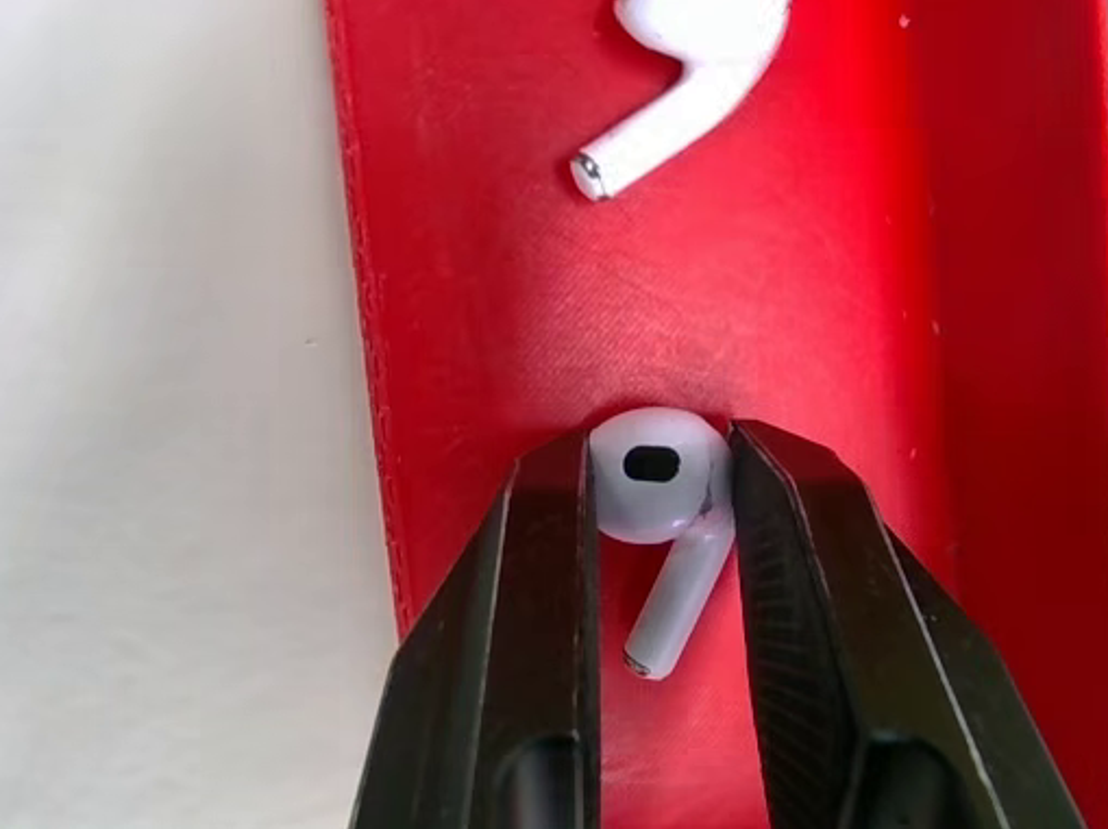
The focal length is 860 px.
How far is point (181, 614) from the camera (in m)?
0.109
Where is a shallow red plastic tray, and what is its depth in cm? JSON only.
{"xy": [965, 242], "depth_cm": 11.0}
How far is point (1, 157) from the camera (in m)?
0.103
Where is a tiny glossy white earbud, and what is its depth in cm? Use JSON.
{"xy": [649, 464], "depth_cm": 9.8}
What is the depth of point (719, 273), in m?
0.109
